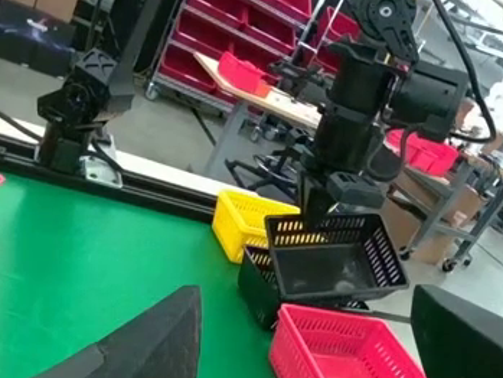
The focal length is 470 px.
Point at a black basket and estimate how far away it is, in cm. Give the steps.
Position in the image: (335, 258)
Opposite edges: (272, 259), (396, 256)
Apparent span = sqrt((396 - 272)^2 + (259 - 256)^2) = 124 px
Real span ≈ 15.1 cm
Distance from the camera = focal length * real span / apparent span = 470 * 15.1 / 124 = 57.2 cm
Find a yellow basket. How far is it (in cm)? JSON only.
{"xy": [238, 220], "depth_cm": 61.0}
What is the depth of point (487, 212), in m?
3.65
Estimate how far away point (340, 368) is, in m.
0.52
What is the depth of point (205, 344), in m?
0.46
